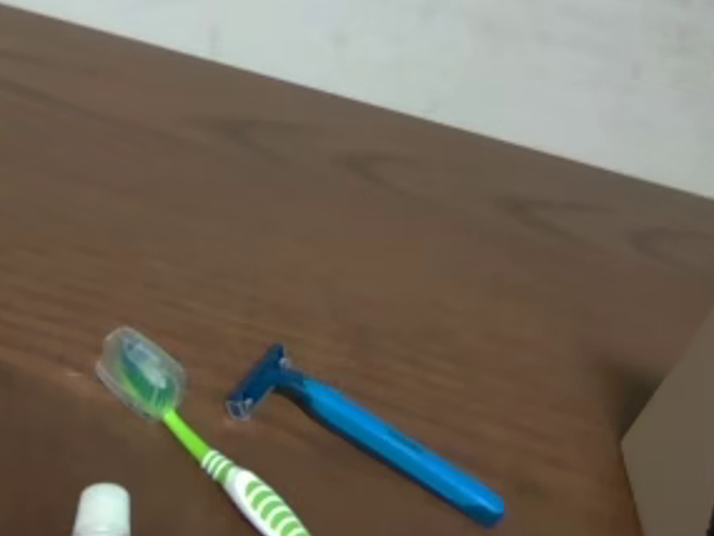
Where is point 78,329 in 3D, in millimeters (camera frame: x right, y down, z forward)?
(-119, 26, 342)

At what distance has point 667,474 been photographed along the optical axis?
1.144 feet

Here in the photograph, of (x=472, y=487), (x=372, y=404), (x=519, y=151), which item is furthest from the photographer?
(x=519, y=151)

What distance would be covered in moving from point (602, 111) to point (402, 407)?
0.357m

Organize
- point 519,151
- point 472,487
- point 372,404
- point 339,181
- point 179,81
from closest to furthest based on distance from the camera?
point 472,487, point 372,404, point 339,181, point 179,81, point 519,151

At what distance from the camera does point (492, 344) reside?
0.422m

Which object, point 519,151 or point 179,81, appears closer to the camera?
point 179,81

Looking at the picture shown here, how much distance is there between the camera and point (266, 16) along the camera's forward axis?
1.907 feet

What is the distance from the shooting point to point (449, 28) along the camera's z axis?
0.586m

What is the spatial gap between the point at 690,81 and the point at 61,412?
50.9cm

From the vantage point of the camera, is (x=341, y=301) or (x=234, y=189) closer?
(x=341, y=301)

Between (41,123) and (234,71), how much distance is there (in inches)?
6.90

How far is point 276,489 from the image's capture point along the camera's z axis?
0.308 meters

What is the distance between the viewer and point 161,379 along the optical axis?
315 mm

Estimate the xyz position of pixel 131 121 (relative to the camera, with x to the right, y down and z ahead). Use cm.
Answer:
(-14.1, -9.1, 49.3)

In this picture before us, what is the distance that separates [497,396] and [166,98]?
29.4cm

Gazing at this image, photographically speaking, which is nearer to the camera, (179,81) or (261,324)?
(261,324)

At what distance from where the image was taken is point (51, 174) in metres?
0.424

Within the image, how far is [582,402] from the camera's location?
0.407 meters

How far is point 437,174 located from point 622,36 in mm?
174

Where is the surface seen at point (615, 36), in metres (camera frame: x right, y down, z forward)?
(0.186, -0.168, 0.589)

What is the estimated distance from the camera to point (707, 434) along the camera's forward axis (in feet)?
1.079

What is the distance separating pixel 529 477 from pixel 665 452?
5.7 cm
